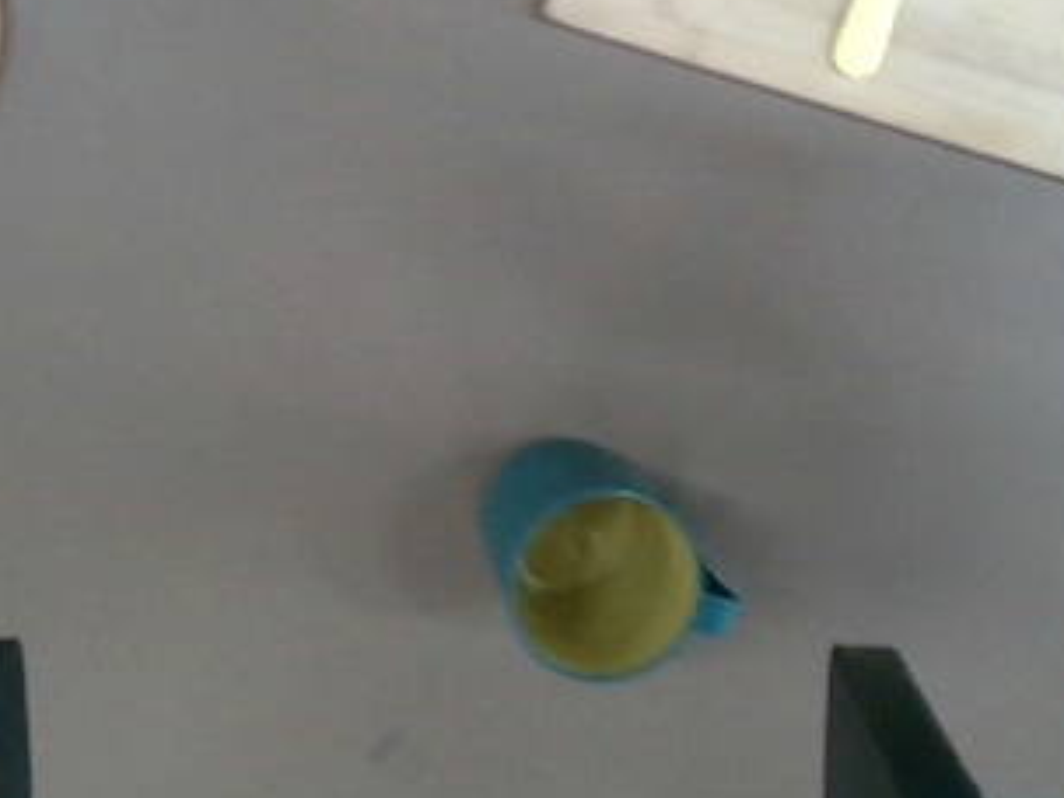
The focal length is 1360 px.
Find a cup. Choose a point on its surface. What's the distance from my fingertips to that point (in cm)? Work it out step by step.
Where the fingertips would meet: pixel (425, 724), depth: about 16.4 cm
Cup: pixel (607, 579), depth: about 61.2 cm
Ahead = object depth - fingertip depth = 61.2 - 16.4 = 44.8 cm
Right of the fingertips: about 5.4 cm
Down from the fingertips: about 10.4 cm
Distance = sqrt(ahead^2 + right^2 + down^2) = sqrt(44.8^2 + 5.4^2 + 10.4^2) = 46.3 cm
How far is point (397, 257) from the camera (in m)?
0.623
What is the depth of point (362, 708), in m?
0.639
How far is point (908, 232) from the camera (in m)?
0.662
